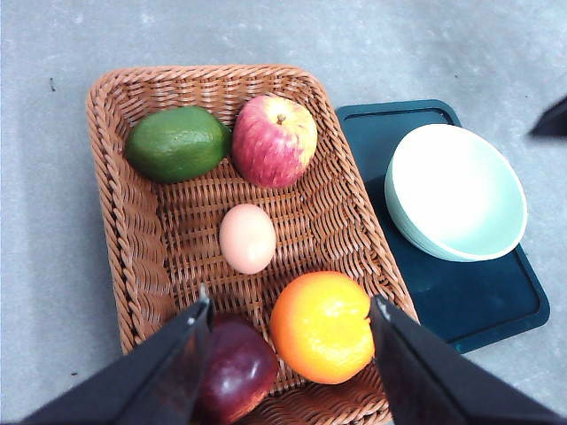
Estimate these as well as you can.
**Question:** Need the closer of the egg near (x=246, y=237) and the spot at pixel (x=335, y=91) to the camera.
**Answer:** The egg near (x=246, y=237)

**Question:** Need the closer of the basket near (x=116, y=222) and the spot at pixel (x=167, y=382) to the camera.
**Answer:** The spot at pixel (x=167, y=382)

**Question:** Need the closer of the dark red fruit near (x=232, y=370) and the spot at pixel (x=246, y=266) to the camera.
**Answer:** The dark red fruit near (x=232, y=370)

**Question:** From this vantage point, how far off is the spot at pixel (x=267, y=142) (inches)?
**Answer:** About 12.4 inches

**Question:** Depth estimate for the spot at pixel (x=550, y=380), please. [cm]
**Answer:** About 38.2 centimetres

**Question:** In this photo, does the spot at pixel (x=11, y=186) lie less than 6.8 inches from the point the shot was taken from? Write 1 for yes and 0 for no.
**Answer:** 0

